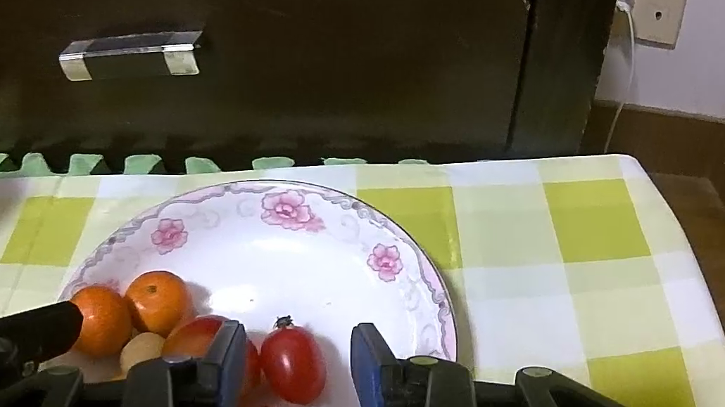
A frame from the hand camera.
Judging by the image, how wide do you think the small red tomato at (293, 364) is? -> 1.2 inches
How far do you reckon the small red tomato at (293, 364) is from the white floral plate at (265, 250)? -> 3.2 inches
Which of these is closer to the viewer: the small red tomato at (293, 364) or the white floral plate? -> the small red tomato
